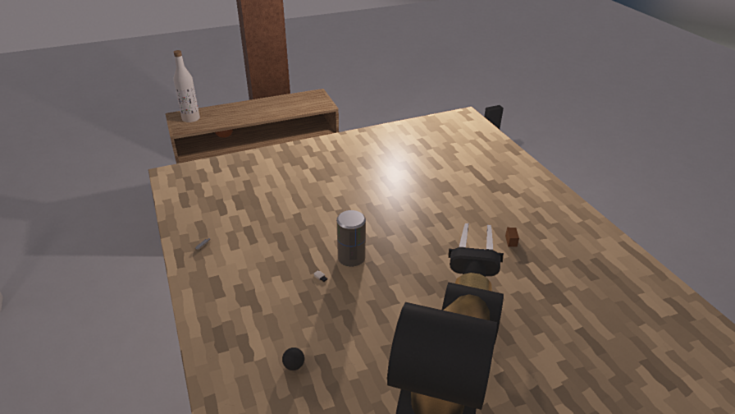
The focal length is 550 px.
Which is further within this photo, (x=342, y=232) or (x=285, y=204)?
(x=285, y=204)

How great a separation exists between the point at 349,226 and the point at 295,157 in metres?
0.521

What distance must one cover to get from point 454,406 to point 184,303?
72.5cm

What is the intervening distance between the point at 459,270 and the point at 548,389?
280 mm

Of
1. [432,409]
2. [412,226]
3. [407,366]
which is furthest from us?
[412,226]

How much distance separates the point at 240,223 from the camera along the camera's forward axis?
141.0 centimetres

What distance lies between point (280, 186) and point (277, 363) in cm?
60.1

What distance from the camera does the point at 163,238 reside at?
4.463 ft

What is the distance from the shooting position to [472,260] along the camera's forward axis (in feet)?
3.670

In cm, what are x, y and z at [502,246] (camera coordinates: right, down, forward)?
(33.0, 9.7, 135.0)

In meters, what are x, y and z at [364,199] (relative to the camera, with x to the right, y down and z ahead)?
(-0.008, -0.021, 1.500)

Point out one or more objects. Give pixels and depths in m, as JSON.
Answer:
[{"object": "can", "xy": [351, 238], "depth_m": 1.230}, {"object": "block", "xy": [512, 236], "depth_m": 1.337}, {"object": "ball", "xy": [293, 359], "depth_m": 1.032}]

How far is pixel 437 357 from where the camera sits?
577 mm

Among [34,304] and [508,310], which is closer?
[508,310]

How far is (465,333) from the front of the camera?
0.586 m

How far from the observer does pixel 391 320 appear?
45.62 inches

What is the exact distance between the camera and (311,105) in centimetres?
252.2

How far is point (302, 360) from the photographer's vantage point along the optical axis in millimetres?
1042
